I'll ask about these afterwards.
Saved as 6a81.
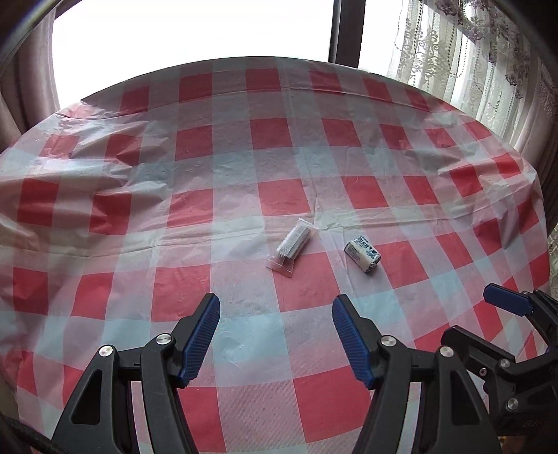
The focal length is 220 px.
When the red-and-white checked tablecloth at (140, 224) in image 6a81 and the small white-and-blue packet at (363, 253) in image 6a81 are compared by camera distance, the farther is the red-and-white checked tablecloth.
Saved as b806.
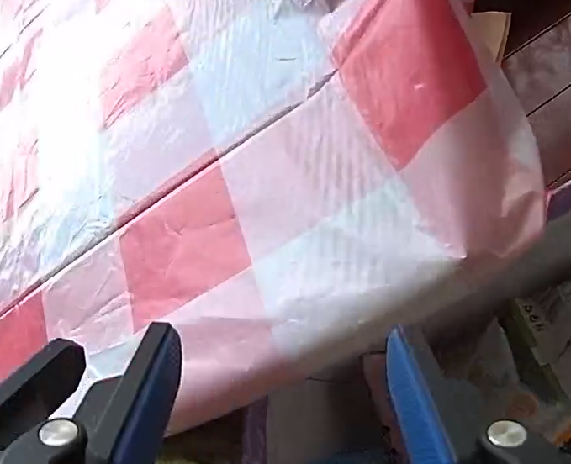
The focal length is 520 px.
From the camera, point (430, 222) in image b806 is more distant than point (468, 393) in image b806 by 5.4 centimeters.
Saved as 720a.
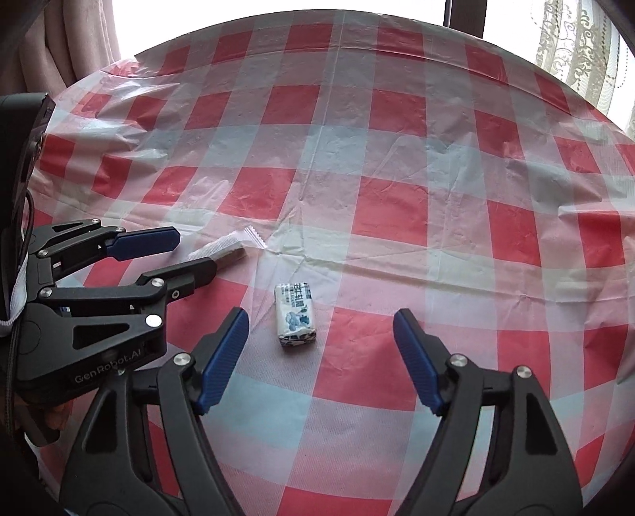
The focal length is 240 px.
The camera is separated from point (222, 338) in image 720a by 8.6 centimeters.
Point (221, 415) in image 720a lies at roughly 10.1 centimeters from the camera.
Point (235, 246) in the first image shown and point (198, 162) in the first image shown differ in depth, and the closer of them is point (235, 246) in the first image shown.
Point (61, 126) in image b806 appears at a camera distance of 27.4 centimeters.
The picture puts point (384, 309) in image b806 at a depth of 14.7 centimeters.
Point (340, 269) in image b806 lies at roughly 15.5 centimeters from the camera.
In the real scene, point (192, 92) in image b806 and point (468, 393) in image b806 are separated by 17.5 centimeters, point to point.
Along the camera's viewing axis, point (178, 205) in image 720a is 20.1 centimeters out.
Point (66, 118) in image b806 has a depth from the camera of 27.3 centimeters.
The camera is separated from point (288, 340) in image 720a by 12.0 centimeters.
